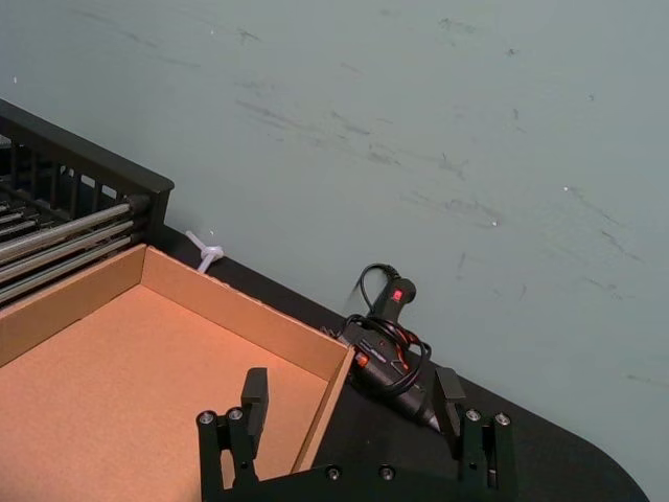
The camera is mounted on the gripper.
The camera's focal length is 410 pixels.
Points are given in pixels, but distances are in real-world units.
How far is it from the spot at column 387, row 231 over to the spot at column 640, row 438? 31.4 cm
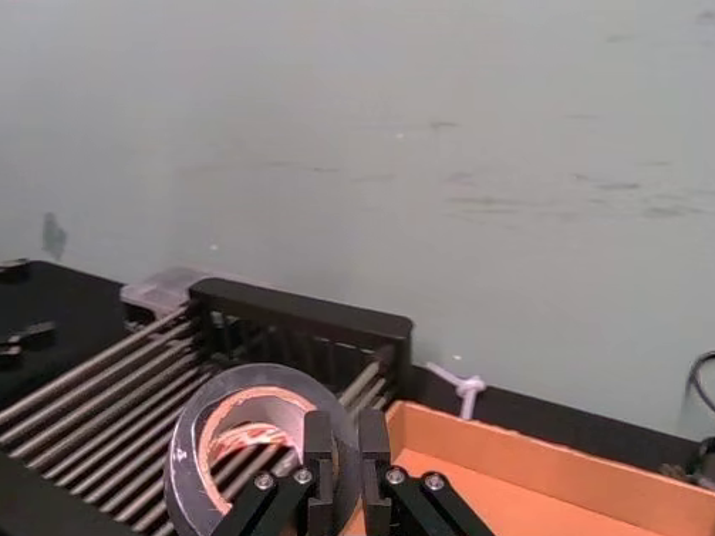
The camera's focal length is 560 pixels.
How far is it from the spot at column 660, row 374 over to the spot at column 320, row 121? 33.8 cm
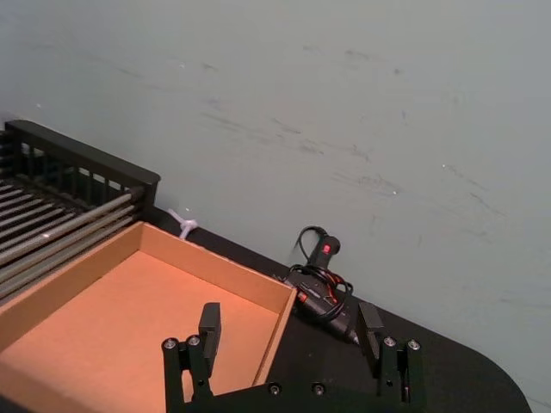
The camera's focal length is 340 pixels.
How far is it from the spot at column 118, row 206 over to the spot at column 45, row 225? 10.0 cm
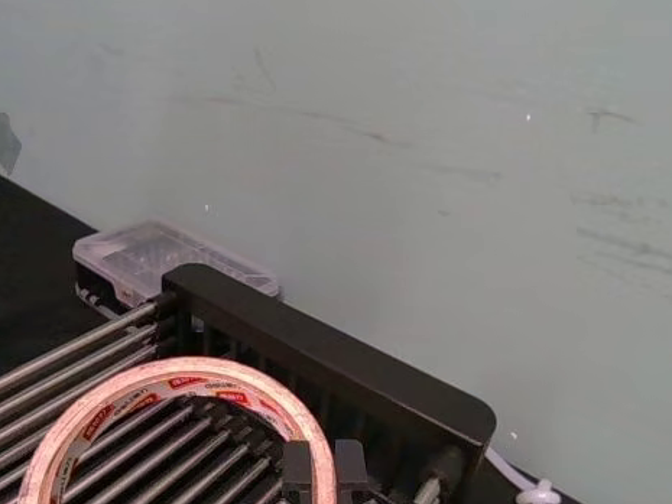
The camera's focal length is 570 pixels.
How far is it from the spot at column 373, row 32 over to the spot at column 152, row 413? 27.0 cm
